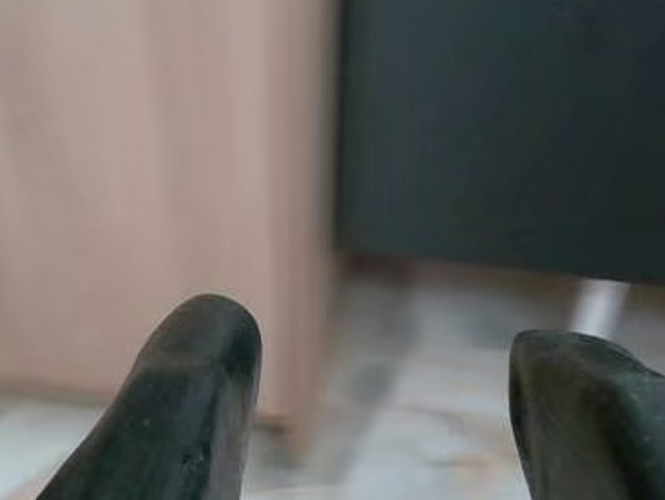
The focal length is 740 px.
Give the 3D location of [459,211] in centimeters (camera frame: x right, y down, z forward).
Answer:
(14.7, -4.4, 86.3)

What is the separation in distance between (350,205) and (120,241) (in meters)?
0.273

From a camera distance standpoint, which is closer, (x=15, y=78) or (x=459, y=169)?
(x=15, y=78)

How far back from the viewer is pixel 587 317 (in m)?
1.021

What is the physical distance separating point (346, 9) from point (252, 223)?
0.775ft

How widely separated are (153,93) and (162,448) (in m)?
0.617

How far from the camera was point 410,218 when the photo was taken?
87.7cm

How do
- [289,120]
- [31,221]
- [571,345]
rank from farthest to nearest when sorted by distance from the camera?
[31,221] → [289,120] → [571,345]

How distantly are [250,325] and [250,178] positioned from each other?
58.6cm

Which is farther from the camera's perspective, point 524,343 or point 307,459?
point 307,459

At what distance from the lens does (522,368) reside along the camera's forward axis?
10.0 centimetres

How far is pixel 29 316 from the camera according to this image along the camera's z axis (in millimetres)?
827

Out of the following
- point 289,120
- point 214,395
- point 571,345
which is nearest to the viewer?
point 214,395

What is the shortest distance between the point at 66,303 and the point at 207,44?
1.160 ft

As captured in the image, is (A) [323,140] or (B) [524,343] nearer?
(B) [524,343]

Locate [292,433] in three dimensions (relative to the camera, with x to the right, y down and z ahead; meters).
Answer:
(-0.047, 0.219, 0.868)

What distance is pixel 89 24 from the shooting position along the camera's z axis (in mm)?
619

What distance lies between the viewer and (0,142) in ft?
2.302

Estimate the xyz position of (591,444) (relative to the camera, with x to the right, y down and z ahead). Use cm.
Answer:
(2.6, 2.0, 7.3)

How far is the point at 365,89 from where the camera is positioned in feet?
2.627

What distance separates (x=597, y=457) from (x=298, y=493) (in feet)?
2.782

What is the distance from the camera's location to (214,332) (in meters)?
0.090

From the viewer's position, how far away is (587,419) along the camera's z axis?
0.247 feet
